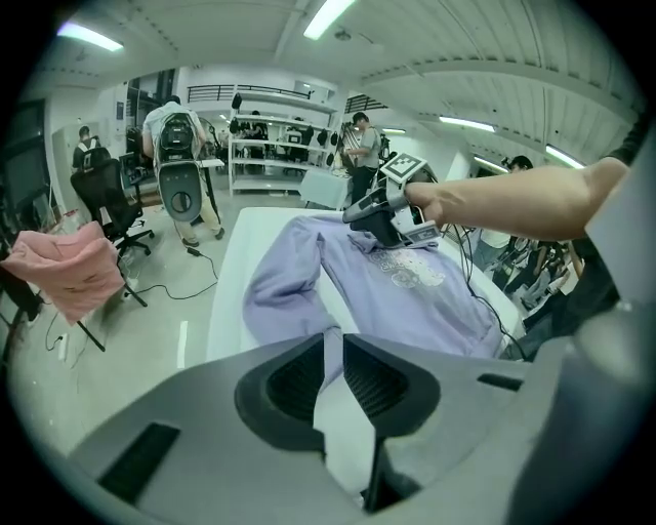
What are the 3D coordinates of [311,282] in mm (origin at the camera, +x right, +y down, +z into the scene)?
(-29, 35, 225)

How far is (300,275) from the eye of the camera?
22.3 cm

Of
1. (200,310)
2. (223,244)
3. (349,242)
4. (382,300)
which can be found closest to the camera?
(382,300)

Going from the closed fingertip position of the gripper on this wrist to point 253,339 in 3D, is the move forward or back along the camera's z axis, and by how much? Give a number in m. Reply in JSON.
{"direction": "forward", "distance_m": 0.053}

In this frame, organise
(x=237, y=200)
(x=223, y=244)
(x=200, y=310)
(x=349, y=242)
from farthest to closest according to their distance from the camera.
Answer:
(x=237, y=200), (x=223, y=244), (x=200, y=310), (x=349, y=242)

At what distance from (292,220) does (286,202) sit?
2.573 m

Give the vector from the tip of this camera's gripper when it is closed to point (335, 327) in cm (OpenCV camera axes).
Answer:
(-0.2, 3.9, 8.7)

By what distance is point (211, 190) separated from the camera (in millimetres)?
1466

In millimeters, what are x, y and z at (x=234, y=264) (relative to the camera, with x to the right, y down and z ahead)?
(-175, 9, 253)

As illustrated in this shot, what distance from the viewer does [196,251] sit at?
1218 mm

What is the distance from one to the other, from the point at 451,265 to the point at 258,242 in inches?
20.81

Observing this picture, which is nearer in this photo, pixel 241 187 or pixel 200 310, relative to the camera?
pixel 200 310

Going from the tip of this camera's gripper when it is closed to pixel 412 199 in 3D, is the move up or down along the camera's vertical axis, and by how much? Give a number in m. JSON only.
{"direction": "up", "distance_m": 0.150}

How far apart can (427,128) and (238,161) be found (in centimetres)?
542.6

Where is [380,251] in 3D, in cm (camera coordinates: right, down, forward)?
(12.6, -1.8, 37.9)

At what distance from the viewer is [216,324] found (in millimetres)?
164

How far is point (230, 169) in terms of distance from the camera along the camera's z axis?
2212 mm

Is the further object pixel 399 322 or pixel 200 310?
pixel 200 310

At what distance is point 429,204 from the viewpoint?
21.4cm

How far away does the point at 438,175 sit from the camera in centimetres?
410.5

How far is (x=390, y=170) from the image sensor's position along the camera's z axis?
0.251 metres

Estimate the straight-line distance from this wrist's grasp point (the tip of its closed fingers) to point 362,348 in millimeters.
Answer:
24

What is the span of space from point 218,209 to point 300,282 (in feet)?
8.516

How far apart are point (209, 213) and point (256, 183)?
6.114ft

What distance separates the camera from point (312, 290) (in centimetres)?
23.2

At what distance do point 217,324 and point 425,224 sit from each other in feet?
1.058

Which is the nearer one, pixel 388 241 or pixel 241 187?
pixel 388 241
